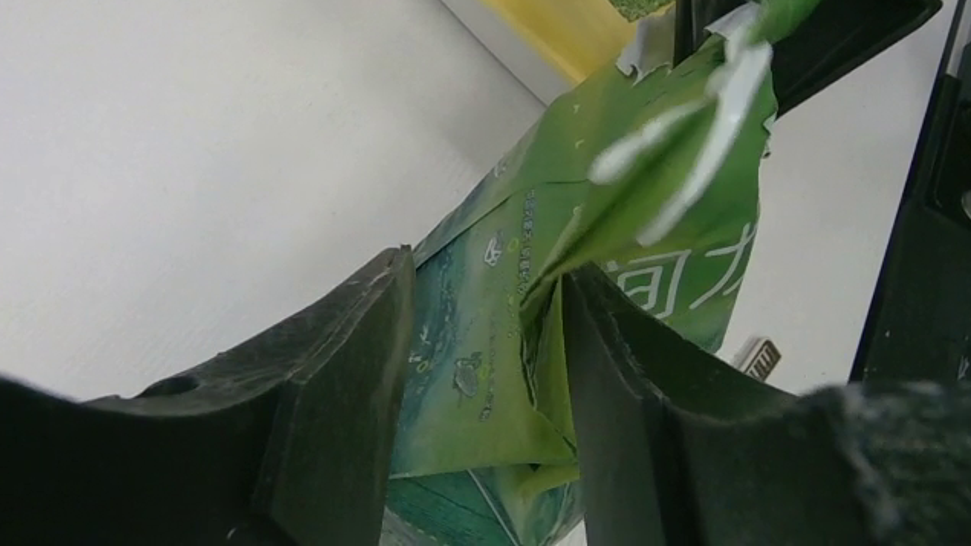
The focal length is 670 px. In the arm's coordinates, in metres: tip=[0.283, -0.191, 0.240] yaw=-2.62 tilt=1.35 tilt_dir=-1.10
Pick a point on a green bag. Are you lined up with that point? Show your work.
Green bag: pixel (643, 225)
Spot straight below the gripper: (489, 260)
Gap right in the picture: about 0.030 m
Gap up in the picture: about 0.004 m
Picture right, in the arm's axes = (cos(yaw), sin(yaw)) = (cos(-2.62), sin(-2.62)) = (-0.867, -0.498)
Picture up, in the arm's axes = (-sin(yaw), cos(yaw)) = (0.498, -0.867)
Move = gap right * picture right + gap up * picture up = 0.030 * (-0.867, -0.498) + 0.004 * (0.498, -0.867) = (-0.024, -0.018) m
New position = tip + move = (0.283, -0.191) + (-0.024, -0.018) = (0.259, -0.209) m
Distance to move = sqrt((-0.024)^2 + (-0.018)^2) = 0.030 m
Lined up (within 0.02 m)? 0.030 >= 0.02, so no
